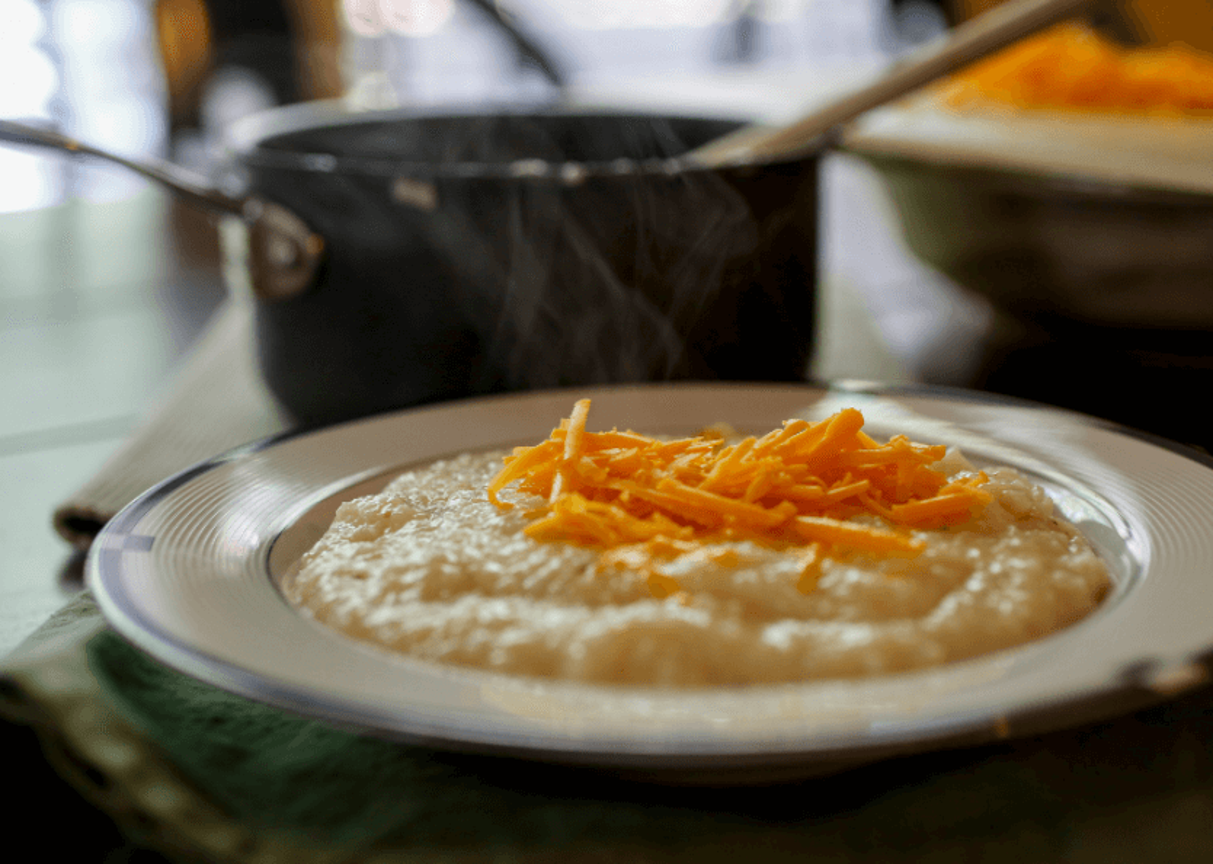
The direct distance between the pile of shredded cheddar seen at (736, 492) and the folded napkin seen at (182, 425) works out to 217 millimetres.
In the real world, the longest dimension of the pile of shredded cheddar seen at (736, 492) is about 113 millimetres.
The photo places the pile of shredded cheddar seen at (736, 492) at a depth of 381 millimetres.
